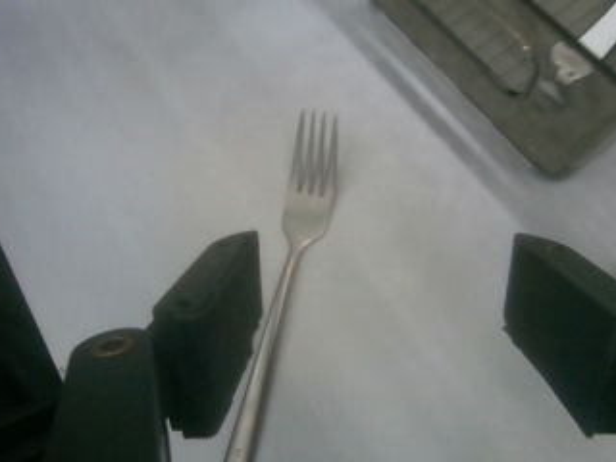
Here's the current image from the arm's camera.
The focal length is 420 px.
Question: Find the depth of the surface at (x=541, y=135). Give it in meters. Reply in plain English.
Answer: Along the camera's viewing axis, the surface at (x=541, y=135) is 0.169 meters out.

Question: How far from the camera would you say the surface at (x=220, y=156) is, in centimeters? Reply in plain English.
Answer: From the viewpoint of this photo, the surface at (x=220, y=156) is 22.8 centimeters away.

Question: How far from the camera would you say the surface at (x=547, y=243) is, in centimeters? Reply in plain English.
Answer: From the viewpoint of this photo, the surface at (x=547, y=243) is 8.8 centimeters away.

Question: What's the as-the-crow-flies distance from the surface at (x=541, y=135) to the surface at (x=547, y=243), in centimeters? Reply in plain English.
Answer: The surface at (x=541, y=135) and the surface at (x=547, y=243) are 10.3 centimeters apart.

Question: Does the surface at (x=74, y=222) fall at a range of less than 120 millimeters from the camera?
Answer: no

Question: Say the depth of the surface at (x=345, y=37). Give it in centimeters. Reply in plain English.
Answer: In this image, the depth of the surface at (x=345, y=37) is roughly 23.3 centimeters.

